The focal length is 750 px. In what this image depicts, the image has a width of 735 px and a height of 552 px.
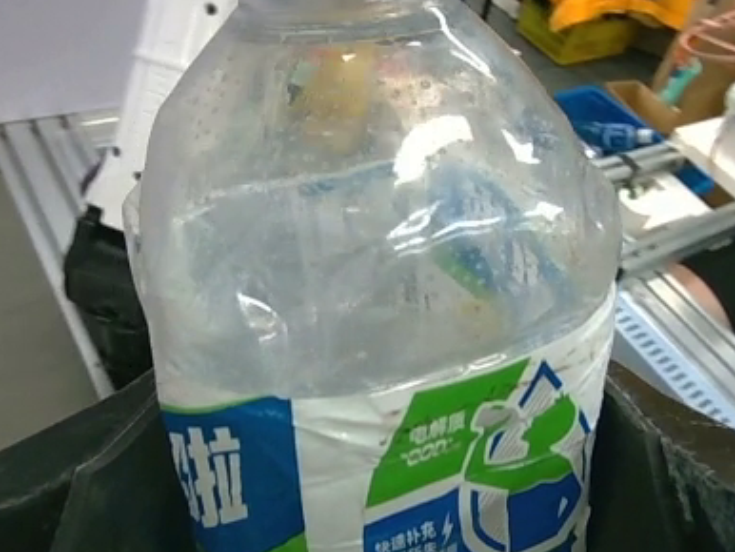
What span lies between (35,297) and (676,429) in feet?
2.001

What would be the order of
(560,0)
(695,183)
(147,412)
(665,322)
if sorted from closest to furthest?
(147,412) → (665,322) → (695,183) → (560,0)

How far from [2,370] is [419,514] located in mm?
553

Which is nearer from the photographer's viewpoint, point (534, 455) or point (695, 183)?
point (534, 455)

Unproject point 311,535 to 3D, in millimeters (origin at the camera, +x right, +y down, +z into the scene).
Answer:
(-7, 31, 90)

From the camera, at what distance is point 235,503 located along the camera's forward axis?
91 millimetres

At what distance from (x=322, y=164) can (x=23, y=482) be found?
0.047 metres

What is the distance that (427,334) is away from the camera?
85mm

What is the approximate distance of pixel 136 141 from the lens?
45.6 cm

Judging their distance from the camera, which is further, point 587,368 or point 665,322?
point 665,322

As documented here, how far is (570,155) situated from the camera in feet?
0.325

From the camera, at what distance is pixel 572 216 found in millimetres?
95

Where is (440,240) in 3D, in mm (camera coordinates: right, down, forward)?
(8, -4, 84)

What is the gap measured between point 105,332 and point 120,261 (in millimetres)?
79

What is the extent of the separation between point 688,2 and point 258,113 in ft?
10.115

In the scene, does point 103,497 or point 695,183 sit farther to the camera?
point 695,183

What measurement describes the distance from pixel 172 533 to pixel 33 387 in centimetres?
50.6

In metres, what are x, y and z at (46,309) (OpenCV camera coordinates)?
(-0.261, 0.027, 0.613)

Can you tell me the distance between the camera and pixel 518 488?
9.6cm

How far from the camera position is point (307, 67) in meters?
0.089

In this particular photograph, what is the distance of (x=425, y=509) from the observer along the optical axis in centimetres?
9.1

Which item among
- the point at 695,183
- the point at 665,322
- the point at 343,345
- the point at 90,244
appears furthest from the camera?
the point at 695,183

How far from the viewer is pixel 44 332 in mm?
598
